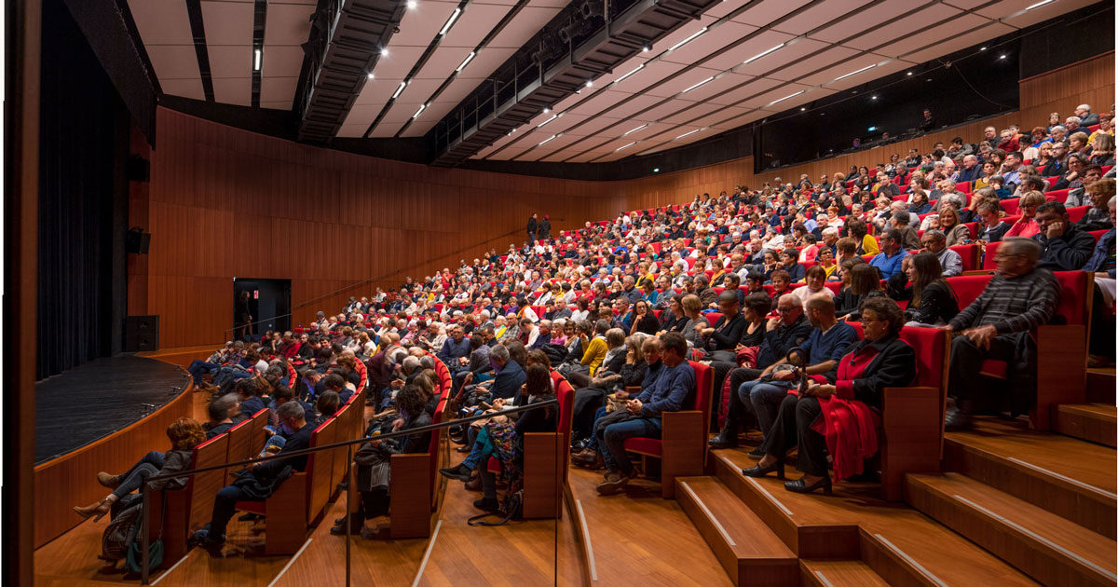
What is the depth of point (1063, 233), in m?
2.805
